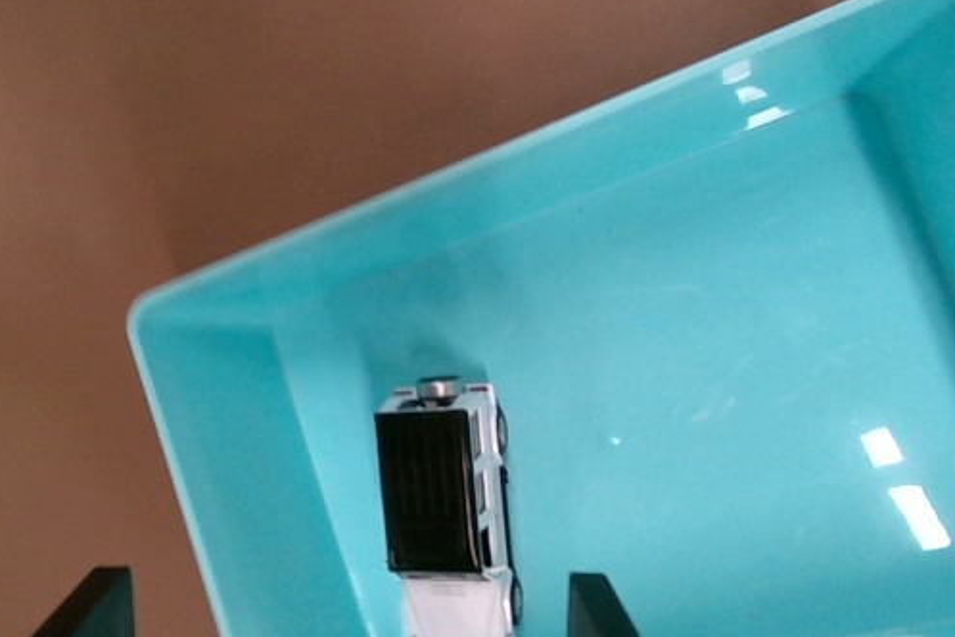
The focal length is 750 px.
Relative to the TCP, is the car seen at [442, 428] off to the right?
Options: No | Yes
Yes
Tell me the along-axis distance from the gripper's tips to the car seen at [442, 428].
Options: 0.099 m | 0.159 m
0.159 m
